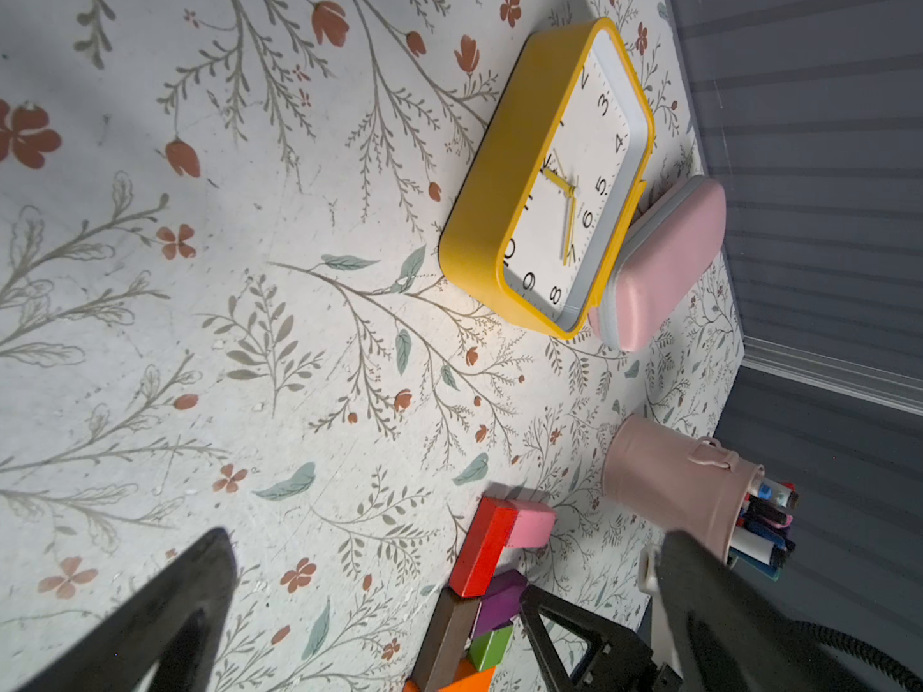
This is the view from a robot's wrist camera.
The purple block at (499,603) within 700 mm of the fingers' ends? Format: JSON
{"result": true}
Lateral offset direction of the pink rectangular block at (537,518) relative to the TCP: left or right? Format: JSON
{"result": "right"}
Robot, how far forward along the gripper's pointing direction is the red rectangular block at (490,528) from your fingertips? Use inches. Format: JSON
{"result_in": 5.3}
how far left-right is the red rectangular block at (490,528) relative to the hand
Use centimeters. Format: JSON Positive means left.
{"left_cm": -2.8}
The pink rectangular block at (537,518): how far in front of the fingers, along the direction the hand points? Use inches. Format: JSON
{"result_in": 6.4}
